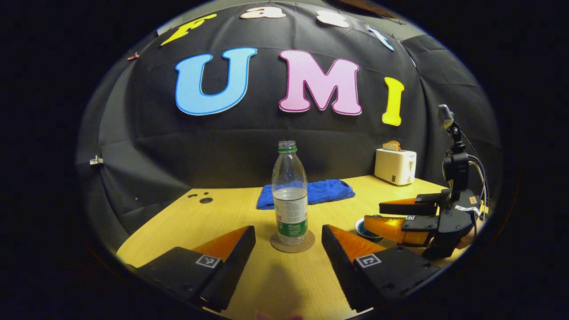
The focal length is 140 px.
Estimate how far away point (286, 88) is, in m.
0.43
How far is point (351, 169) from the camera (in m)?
0.60
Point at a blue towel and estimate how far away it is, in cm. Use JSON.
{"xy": [329, 190], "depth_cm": 46.8}
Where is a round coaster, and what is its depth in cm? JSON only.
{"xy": [291, 249], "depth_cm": 21.7}
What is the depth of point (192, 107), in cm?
38.4
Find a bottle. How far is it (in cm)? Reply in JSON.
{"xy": [289, 174], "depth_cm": 20.6}
